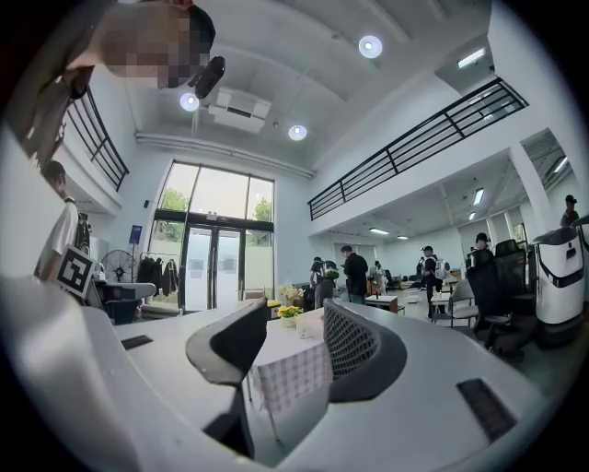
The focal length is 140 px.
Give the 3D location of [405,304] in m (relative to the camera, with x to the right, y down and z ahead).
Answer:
(3.587, 2.334, 3.515)

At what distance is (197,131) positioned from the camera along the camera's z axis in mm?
3108

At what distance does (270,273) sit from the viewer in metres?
3.956

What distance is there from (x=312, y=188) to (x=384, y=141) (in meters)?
2.838

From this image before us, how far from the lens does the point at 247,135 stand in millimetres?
4001

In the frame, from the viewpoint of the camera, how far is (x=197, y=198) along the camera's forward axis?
3378 millimetres

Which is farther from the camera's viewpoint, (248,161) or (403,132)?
(248,161)

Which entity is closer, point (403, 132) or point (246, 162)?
point (403, 132)

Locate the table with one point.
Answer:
(293,374)

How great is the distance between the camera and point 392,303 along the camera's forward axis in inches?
85.62

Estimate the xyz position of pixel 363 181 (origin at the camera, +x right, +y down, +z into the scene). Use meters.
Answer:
(1.677, -1.278, 3.114)

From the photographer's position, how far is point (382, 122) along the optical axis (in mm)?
2516

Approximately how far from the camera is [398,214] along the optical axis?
11.609 ft

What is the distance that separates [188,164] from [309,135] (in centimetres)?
410.1

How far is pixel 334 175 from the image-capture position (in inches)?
155.92

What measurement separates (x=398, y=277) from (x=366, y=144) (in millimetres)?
6223

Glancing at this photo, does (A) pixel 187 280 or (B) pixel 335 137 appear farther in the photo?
(B) pixel 335 137

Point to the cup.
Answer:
[305,325]

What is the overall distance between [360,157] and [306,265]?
11.423ft
